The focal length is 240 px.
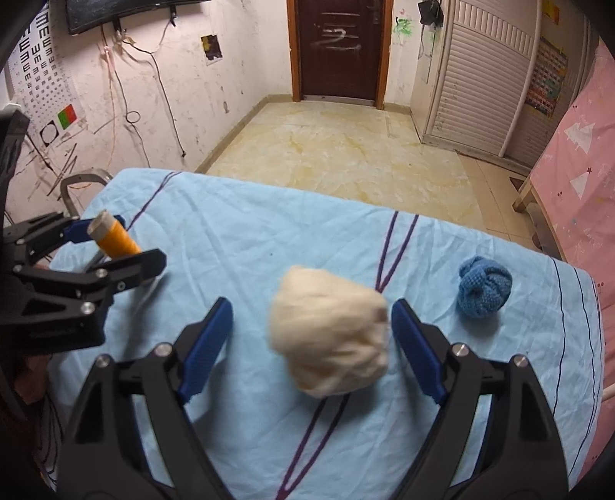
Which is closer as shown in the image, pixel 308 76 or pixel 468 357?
pixel 468 357

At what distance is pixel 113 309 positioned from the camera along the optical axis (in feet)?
0.383

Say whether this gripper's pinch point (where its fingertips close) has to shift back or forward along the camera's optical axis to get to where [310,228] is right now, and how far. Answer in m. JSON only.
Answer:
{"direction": "forward", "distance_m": 0.023}

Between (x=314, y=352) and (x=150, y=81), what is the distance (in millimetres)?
1273

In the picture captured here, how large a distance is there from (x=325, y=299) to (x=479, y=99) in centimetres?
189.6

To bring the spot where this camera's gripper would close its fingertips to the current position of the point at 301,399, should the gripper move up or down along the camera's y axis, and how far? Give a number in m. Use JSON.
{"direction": "down", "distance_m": 0.037}

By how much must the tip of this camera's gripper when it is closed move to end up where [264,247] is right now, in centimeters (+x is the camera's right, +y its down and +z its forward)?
(-3.0, -3.3, 1.6)

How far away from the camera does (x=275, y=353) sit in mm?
108

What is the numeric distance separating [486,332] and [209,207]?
20.7 cm

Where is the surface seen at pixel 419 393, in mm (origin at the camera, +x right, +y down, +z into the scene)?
(54, 76, 92)

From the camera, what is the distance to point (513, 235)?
1.060m

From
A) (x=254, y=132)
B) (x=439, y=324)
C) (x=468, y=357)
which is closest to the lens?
(x=468, y=357)

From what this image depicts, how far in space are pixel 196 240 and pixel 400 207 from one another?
118.7cm

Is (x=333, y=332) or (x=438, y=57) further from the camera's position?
(x=438, y=57)

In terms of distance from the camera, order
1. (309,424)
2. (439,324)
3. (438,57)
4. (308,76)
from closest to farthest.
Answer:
(309,424) < (439,324) < (438,57) < (308,76)

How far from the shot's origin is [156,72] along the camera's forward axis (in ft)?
2.387

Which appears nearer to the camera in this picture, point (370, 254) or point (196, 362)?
point (196, 362)

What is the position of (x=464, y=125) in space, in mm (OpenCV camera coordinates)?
(1152, -880, 1349)

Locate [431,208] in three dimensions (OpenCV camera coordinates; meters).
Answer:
(0.660, -0.187, 1.183)

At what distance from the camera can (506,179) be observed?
137.3 centimetres

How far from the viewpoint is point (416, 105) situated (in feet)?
5.476

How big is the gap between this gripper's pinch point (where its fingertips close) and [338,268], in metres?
0.027

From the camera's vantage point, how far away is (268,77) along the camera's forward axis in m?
1.897

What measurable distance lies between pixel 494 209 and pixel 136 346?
170.3 cm

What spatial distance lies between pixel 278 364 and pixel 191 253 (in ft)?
0.301

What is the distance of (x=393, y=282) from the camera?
12.9 centimetres

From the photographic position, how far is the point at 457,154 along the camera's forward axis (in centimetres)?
152.7
